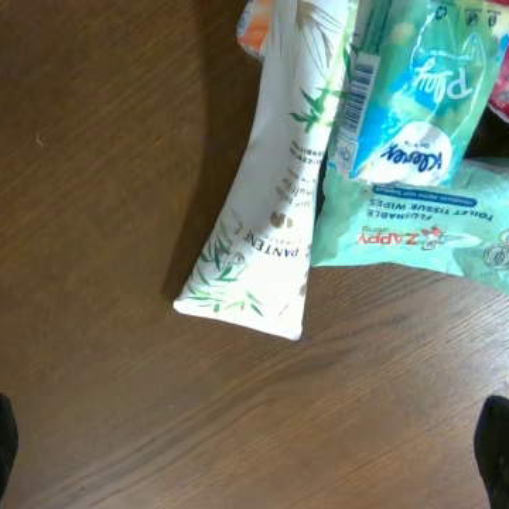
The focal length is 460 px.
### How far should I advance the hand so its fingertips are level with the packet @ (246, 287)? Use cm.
14.3 cm.

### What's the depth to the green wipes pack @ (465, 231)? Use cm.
23.2 cm.

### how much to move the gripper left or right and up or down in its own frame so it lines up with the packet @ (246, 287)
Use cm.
Right 0.2 cm, down 4.7 cm.

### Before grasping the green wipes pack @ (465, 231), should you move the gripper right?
Yes.

